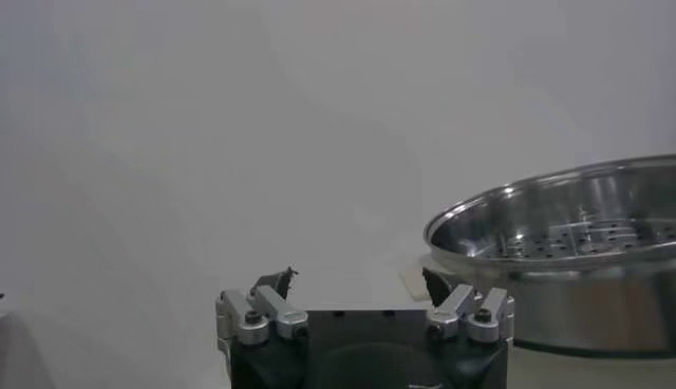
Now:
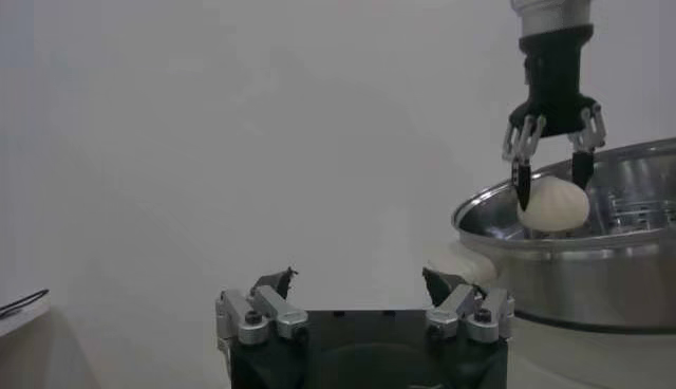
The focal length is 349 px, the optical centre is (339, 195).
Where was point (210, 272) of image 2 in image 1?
[183, 277]
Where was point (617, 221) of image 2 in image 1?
[587, 238]
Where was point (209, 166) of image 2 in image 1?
[185, 169]
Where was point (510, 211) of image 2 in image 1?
[482, 227]
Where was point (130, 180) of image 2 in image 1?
[101, 180]
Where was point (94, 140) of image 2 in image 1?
[63, 138]
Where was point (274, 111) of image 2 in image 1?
[253, 115]
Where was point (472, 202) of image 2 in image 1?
[445, 215]
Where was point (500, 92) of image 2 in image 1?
[480, 104]
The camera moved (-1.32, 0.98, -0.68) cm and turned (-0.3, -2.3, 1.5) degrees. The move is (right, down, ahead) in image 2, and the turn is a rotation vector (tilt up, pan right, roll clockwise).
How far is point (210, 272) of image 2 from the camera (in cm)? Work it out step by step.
Same point in image 1: (183, 277)
Lens distortion: small
Corrected for the turn = (183, 277) rotated by (0.3, 2.3, -1.5) degrees = (202, 278)
Parallax in x = 202 - 210 = -8 px, too small to triangulate
Depth by eye ~ 64.6 cm
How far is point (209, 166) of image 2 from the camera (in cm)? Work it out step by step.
Same point in image 1: (185, 169)
Lens distortion: small
Corrected for the turn = (185, 169) rotated by (0.3, 2.3, -1.5) degrees = (201, 171)
Parallax in x = 201 - 209 = -8 px, too small to triangulate
Depth by eye ~ 61.9 cm
